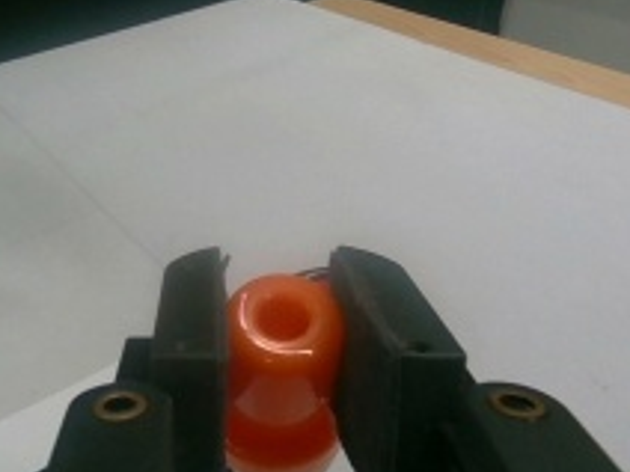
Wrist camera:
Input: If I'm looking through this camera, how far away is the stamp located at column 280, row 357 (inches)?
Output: 3.5
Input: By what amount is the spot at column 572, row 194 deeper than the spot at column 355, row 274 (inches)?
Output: 9.7
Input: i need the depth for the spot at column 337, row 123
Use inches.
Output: 15.9
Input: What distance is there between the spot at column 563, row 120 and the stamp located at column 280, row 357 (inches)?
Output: 14.2
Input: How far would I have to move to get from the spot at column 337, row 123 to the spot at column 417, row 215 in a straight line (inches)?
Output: 4.2
